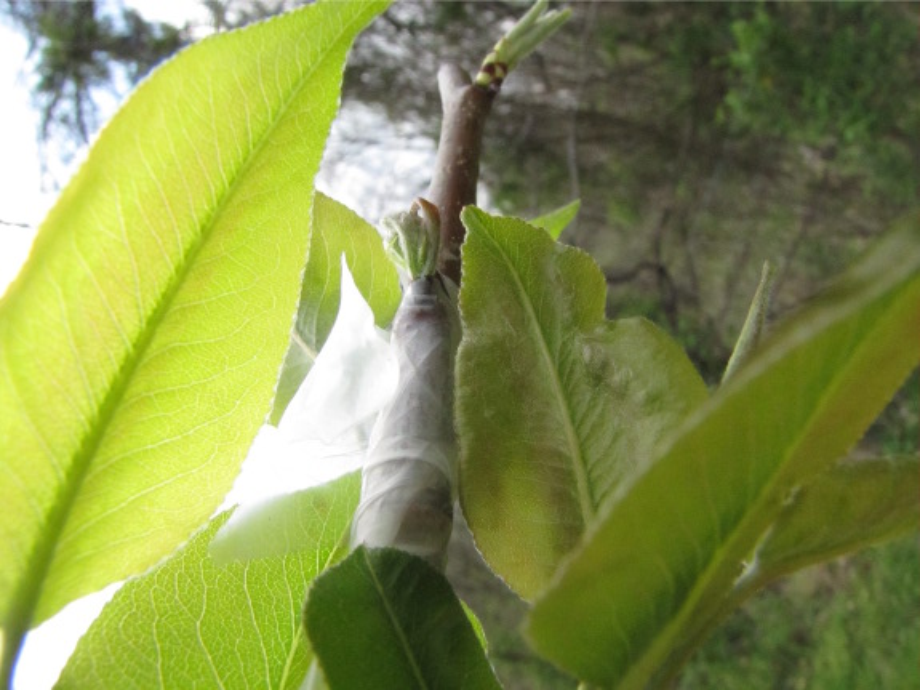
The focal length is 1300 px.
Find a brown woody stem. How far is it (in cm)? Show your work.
Location: (458, 159)
Endpoints: (448, 277), (464, 72)
Size in the image = sqrt((464 - 448)**2 + (277 - 72)**2) = 206 px
Physical size ~ 3.8 cm
Distance = focal length * physical size / size in the image = 1300 * 3.8 / 206 = 24.0 cm
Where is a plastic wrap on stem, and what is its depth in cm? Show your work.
Location: (413, 437)
Endpoints: (404, 549), (429, 277)
Size in the image = sqrt((429 - 404)**2 + (549 - 277)**2) = 273 px
Physical size ~ 4.0 cm
Distance = focal length * physical size / size in the image = 1300 * 4.0 / 273 = 19.0 cm
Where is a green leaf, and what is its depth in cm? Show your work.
Location: (552, 397)
Endpoints: (543, 234), (546, 583)
Size in the image = sqrt((546 - 543)**2 + (583 - 234)**2) = 349 px
Physical size ~ 5.1 cm
Distance = focal length * physical size / size in the image = 1300 * 5.1 / 349 = 19.0 cm
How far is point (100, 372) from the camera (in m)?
0.169
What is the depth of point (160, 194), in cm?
16.8
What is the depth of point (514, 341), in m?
0.192
